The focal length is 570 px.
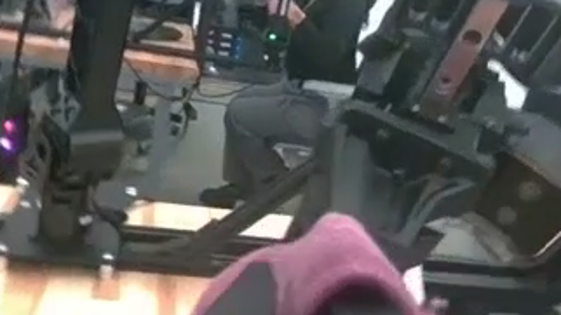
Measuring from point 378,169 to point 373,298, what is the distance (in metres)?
0.144

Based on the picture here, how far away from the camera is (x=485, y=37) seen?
0.650 feet

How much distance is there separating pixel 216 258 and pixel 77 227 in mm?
156

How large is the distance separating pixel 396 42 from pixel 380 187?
0.181 ft

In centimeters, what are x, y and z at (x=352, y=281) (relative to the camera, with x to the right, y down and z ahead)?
(1.1, 1.9, 8.6)

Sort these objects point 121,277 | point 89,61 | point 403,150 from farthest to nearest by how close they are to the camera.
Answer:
point 121,277
point 89,61
point 403,150

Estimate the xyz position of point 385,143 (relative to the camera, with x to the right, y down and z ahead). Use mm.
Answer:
(40, -5, 222)

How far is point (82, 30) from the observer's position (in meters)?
0.512

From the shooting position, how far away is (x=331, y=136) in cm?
22.1

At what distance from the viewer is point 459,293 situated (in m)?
0.683

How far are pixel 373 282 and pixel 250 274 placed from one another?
0.90 inches

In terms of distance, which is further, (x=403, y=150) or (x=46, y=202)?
(x=46, y=202)

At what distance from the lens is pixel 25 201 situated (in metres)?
0.655

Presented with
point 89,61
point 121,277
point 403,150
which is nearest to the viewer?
point 403,150

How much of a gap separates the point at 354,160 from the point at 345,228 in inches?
4.81

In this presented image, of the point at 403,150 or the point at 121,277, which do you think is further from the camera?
the point at 121,277

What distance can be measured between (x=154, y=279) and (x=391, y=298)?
547mm

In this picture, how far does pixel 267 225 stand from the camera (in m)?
0.735

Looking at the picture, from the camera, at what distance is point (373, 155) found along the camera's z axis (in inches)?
8.90

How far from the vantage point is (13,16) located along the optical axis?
194.1cm

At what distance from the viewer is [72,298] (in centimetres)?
53.4

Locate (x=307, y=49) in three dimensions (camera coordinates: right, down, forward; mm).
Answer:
(91, -377, 2021)

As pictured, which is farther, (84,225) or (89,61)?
(84,225)
